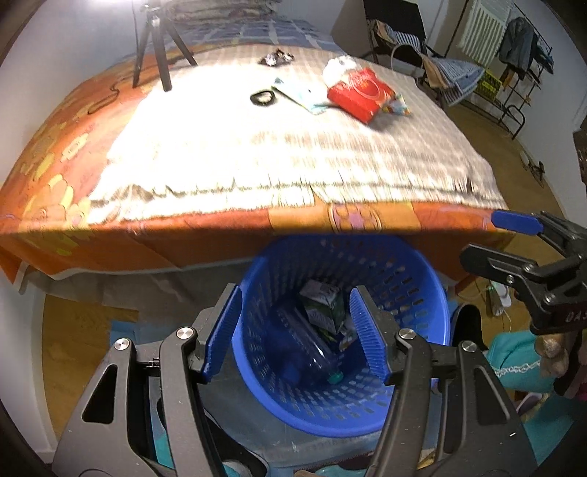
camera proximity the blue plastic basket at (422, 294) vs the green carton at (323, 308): blue plastic basket
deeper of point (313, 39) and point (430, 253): point (313, 39)
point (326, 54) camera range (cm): 46.2
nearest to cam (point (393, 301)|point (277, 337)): point (393, 301)
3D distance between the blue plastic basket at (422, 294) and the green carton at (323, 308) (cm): 16.3
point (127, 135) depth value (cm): 22.8
